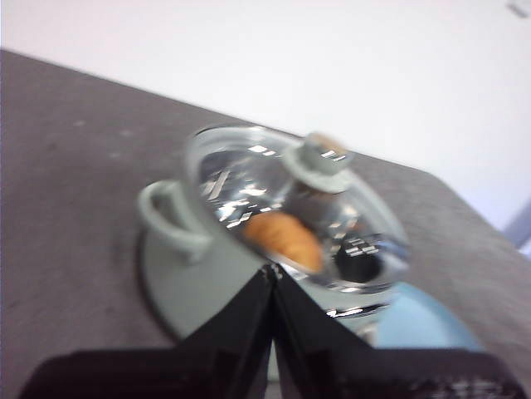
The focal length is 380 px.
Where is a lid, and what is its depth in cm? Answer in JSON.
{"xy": [293, 218], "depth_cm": 38.2}
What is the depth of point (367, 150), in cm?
106.2
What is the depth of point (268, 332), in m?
0.115
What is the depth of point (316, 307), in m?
0.098
